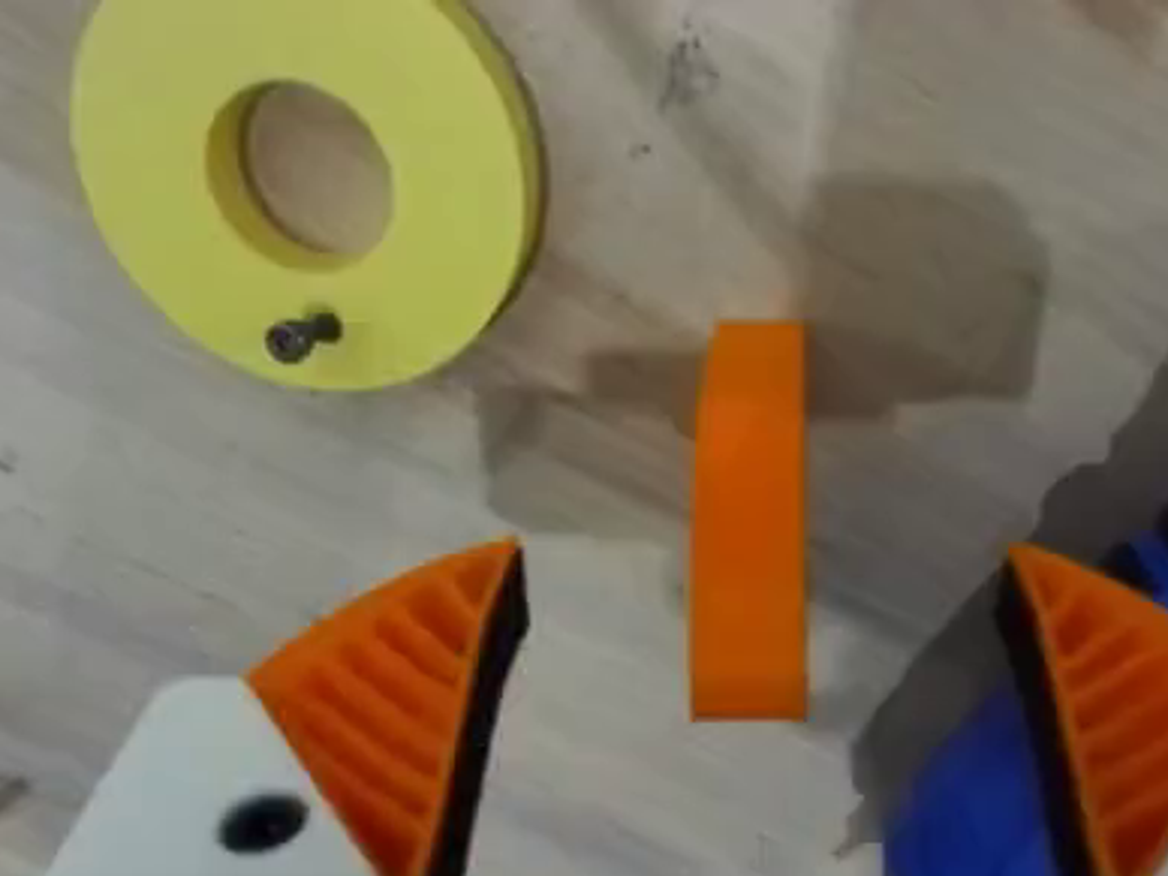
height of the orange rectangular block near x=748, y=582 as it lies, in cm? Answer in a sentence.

The orange rectangular block near x=748, y=582 stands 8.9 cm high.

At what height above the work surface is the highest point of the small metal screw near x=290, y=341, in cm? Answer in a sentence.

The top of the small metal screw near x=290, y=341 is 3.0 cm above the work surface.

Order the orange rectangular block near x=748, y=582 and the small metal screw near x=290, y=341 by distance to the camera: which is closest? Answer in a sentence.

Of the orange rectangular block near x=748, y=582 and the small metal screw near x=290, y=341, the shallower in depth is the orange rectangular block.

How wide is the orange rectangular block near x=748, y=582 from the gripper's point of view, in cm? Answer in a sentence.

The width of the orange rectangular block near x=748, y=582 is 1.9 cm.

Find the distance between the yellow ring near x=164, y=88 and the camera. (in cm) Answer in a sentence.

As far as I can tell, the yellow ring near x=164, y=88 is 20.9 cm from the camera.

